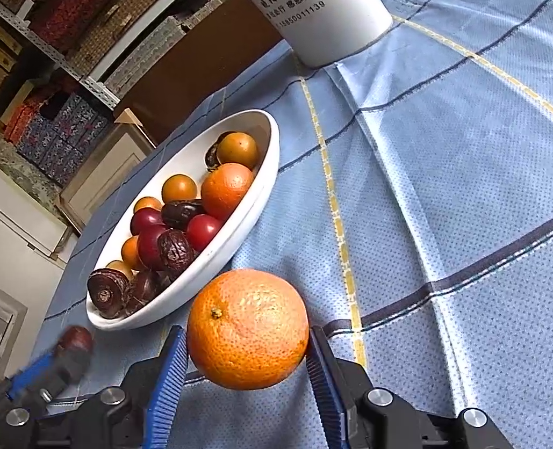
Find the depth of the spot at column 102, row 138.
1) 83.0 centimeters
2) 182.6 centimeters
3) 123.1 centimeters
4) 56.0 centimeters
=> 3) 123.1 centimeters
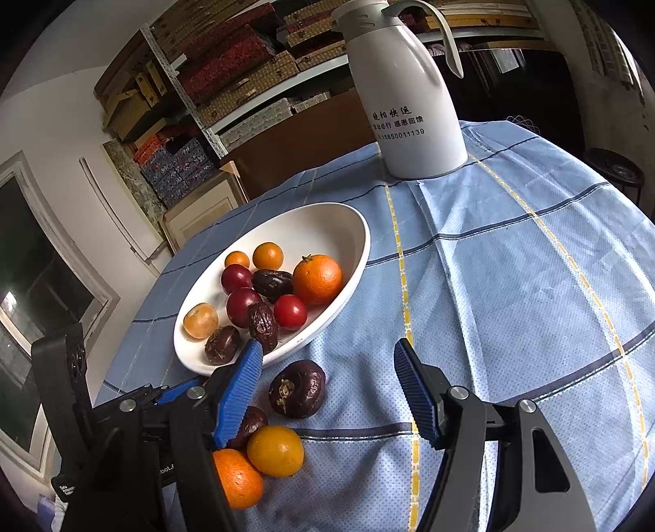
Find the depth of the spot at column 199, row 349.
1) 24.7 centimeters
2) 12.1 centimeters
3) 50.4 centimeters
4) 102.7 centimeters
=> 1) 24.7 centimeters
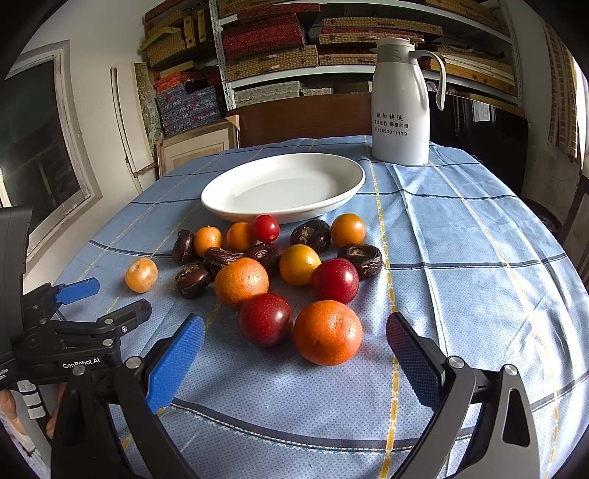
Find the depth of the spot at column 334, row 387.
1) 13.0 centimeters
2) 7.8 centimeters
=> 1) 13.0 centimeters
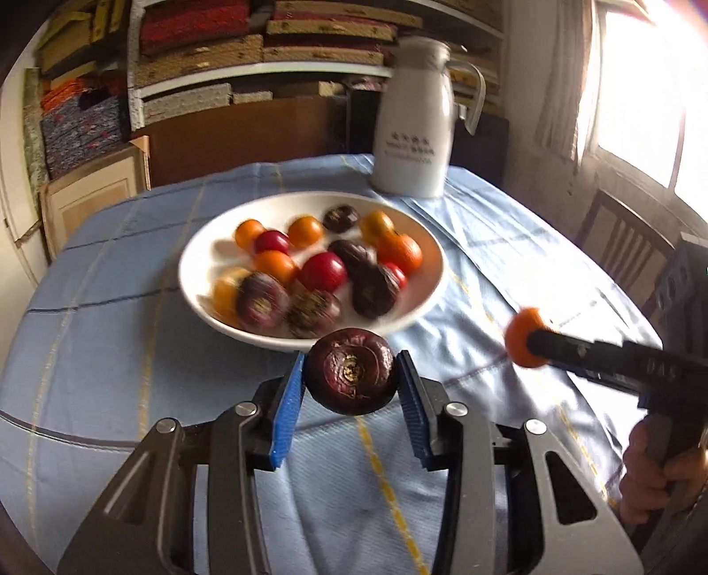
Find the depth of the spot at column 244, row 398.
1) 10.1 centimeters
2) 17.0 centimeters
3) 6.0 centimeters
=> 2) 17.0 centimeters
